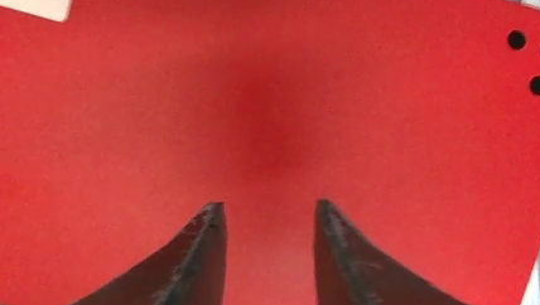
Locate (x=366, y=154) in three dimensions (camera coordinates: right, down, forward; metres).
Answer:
(0.040, 0.000, 0.230)

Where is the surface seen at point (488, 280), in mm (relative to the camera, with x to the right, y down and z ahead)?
(97, 57, 242)

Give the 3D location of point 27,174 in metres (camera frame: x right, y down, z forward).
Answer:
(-0.102, 0.009, 0.225)

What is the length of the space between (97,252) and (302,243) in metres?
0.088

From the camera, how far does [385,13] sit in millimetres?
222

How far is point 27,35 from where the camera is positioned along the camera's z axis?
0.215m

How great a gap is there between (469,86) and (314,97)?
0.066 m

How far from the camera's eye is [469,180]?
0.768 ft

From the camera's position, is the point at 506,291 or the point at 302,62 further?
the point at 506,291

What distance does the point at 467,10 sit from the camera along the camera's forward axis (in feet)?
0.731

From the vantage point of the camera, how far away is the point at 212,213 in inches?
4.97

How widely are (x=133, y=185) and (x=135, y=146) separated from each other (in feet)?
0.055

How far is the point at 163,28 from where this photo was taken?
218mm

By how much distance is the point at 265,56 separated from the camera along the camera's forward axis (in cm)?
22.2

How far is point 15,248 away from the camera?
230mm

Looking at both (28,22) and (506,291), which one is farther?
(506,291)

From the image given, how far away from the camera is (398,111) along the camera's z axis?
0.748 feet

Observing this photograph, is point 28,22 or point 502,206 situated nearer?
point 28,22

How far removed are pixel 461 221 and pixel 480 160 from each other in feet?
0.091

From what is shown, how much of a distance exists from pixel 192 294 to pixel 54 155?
0.162 meters

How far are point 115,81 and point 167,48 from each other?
0.082 feet
